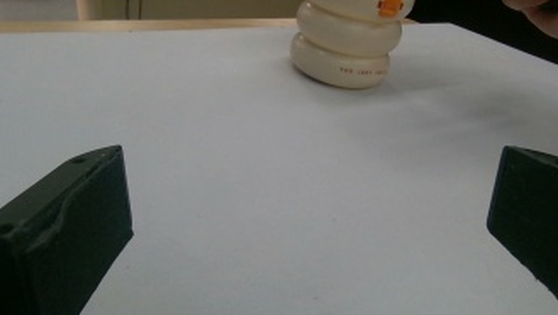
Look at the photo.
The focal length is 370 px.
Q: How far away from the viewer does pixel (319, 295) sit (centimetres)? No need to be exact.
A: 17 centimeters
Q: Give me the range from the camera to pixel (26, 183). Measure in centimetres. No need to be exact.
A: 19 centimeters
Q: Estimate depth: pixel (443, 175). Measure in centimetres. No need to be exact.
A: 27 centimeters
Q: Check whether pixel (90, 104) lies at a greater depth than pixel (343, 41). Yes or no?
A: no
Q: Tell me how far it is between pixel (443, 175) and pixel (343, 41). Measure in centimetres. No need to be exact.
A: 14 centimeters
